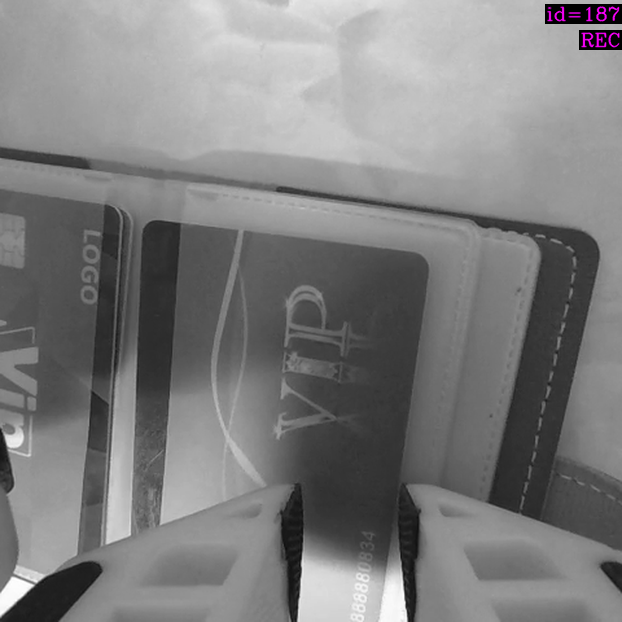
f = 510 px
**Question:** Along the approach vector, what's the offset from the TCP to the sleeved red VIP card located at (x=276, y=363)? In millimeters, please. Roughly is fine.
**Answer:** 12 millimetres.

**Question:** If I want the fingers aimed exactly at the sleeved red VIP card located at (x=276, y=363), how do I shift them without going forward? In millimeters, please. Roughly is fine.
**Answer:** Left by 14 millimetres and up by 24 millimetres.

